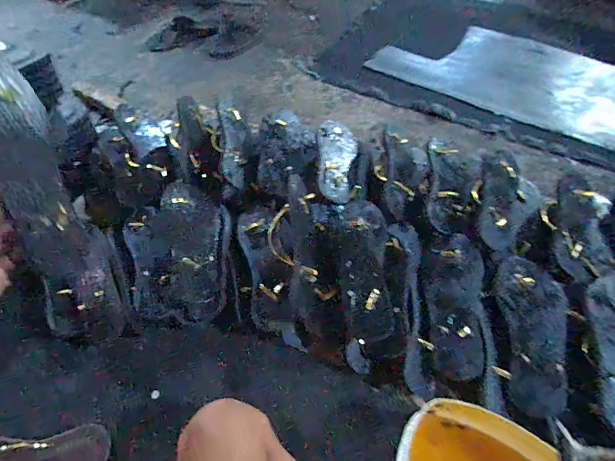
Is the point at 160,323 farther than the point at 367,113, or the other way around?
the point at 367,113

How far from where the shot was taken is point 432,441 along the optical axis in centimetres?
52.8

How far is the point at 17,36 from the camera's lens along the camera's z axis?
1207mm

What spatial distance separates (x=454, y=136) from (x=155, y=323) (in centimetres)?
81.6

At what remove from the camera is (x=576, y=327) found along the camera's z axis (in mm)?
559

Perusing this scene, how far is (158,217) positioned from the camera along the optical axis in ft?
2.29

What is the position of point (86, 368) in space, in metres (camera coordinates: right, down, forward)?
(-0.349, 0.219, 0.582)

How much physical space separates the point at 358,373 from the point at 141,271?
394 millimetres

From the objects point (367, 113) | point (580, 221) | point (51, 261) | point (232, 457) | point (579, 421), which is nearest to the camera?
point (232, 457)

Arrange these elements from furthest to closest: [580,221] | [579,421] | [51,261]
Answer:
[580,221]
[51,261]
[579,421]

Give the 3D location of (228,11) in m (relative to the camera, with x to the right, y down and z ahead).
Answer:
(-0.275, -0.759, 1.284)

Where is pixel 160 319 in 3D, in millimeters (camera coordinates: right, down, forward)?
(-247, 150, 619)

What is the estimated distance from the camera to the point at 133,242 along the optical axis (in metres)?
0.66

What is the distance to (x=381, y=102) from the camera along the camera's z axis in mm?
1133

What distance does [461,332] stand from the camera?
0.58m

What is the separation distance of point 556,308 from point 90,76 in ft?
4.06

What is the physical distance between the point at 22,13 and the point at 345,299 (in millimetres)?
1531

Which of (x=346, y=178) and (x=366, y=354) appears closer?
(x=366, y=354)

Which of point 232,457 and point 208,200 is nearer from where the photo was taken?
point 232,457

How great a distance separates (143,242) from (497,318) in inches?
23.99

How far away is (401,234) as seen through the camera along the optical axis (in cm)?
66.4

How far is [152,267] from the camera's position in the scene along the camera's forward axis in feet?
2.08

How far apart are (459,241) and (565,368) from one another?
0.24 m
